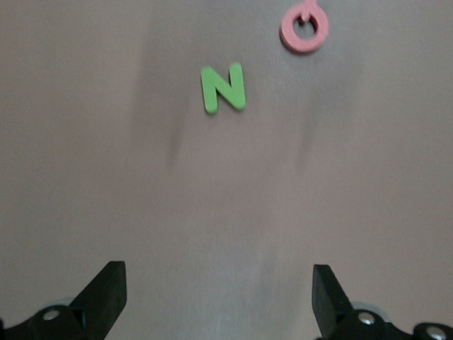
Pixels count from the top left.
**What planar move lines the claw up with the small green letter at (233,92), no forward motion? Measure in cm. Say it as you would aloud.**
One centimetre to the right, ten centimetres up

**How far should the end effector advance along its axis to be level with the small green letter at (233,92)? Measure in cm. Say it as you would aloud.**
Seven centimetres

